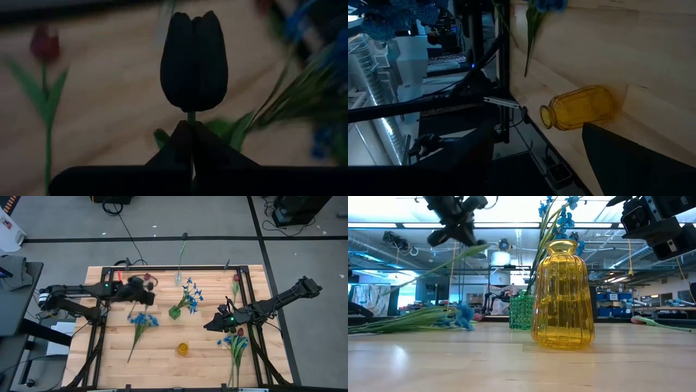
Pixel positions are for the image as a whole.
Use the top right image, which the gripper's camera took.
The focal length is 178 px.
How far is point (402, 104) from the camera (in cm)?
59.4
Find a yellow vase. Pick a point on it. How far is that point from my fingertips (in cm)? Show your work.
Where the fingertips would meet: at (540, 129), depth ≈ 10.9 cm
Yellow vase: at (579, 107), depth ≈ 25.8 cm
Ahead = object depth - fingertip depth = 25.8 - 10.9 = 14.9 cm
Right of the fingertips ≈ 7.0 cm
Down from the fingertips ≈ -0.5 cm
Total distance = √(ahead² + right² + down²) = √(14.9² + 7.0² + (-0.5)²) = 16.5 cm
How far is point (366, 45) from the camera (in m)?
3.666
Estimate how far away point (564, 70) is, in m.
0.375
